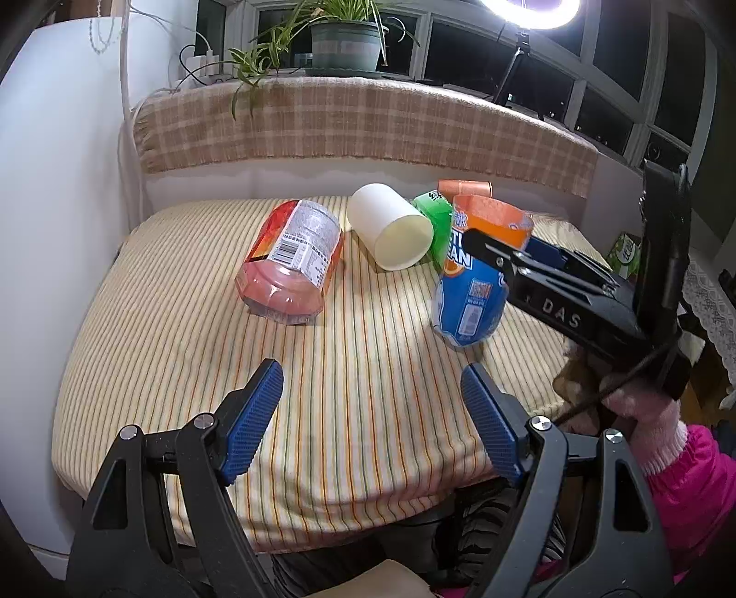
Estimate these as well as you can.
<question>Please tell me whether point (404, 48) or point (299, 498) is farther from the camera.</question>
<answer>Point (404, 48).</answer>
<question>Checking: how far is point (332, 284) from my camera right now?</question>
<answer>29.6 centimetres.</answer>
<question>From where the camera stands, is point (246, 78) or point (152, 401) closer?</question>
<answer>Point (152, 401).</answer>
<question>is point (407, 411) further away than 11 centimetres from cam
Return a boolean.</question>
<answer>True</answer>
